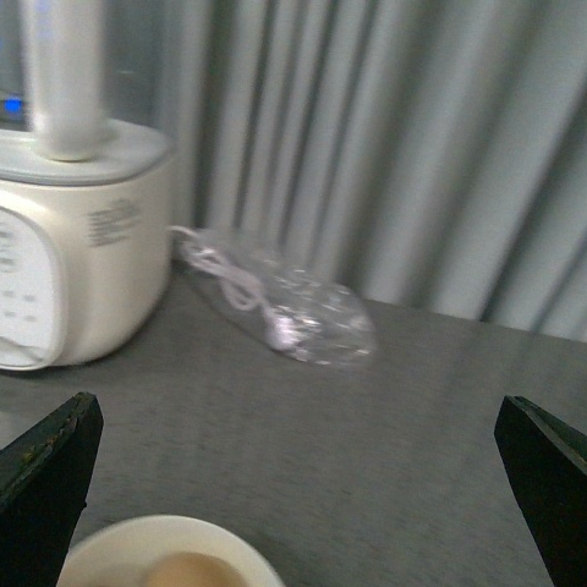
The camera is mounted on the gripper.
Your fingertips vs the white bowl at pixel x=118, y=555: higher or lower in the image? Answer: In the image, the fingertips appear higher than the white bowl at pixel x=118, y=555.
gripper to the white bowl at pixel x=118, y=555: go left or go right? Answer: left
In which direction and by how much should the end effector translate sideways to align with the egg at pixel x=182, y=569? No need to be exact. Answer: Something like 4 centimeters to the left.
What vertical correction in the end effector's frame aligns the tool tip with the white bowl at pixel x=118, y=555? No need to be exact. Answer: Move the gripper 16 centimeters down.
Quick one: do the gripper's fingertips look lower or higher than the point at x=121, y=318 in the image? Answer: The gripper's fingertips are lower in the image.
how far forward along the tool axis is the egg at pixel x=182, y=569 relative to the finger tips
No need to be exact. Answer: 6 centimeters or so.
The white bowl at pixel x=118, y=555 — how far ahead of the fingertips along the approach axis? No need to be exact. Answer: Close to 7 centimeters.
